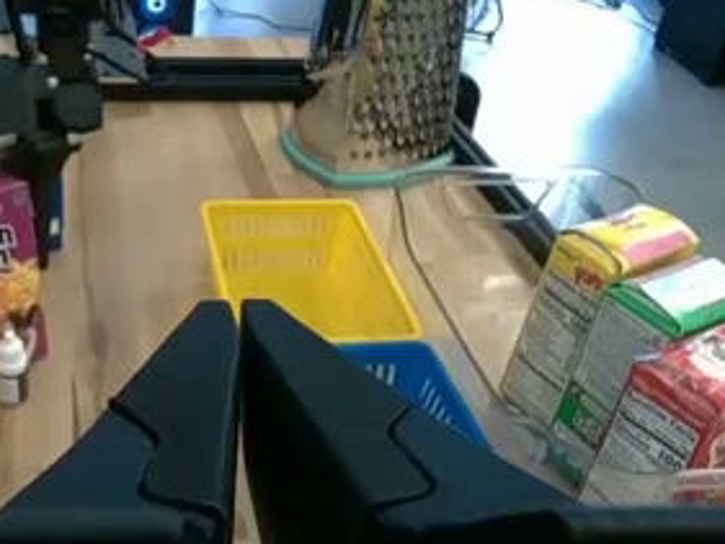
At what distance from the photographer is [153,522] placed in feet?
0.12

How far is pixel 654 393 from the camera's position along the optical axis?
0.41 m

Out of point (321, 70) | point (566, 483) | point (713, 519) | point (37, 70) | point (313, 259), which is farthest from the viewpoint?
point (321, 70)

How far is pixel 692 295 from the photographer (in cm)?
41.7

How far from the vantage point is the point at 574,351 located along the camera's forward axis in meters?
0.46

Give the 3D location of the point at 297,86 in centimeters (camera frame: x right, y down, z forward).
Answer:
(-6.8, -19.3, 87.0)

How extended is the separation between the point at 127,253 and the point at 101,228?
3.8 cm

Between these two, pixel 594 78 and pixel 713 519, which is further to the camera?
pixel 594 78

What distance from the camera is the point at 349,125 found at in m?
0.73

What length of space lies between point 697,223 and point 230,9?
175.5 cm

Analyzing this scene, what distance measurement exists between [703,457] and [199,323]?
1.110 ft

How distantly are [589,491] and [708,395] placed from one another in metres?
0.10

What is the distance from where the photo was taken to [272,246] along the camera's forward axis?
60.2cm

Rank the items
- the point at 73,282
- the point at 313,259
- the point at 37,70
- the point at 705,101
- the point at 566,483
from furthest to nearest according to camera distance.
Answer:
the point at 705,101 → the point at 313,259 → the point at 73,282 → the point at 566,483 → the point at 37,70

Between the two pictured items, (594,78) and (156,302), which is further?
(594,78)

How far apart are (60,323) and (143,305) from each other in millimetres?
59

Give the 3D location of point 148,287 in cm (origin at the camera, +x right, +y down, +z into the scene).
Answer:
(-15.1, 1.1, 57.8)

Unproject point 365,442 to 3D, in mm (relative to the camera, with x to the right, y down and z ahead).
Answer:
(0, 14, 70)

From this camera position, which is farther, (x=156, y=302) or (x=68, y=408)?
(x=156, y=302)

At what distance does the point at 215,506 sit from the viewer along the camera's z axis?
0.06m

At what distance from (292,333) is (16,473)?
0.39m

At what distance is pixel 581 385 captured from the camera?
1.519 feet

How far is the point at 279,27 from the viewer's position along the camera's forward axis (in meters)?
3.07
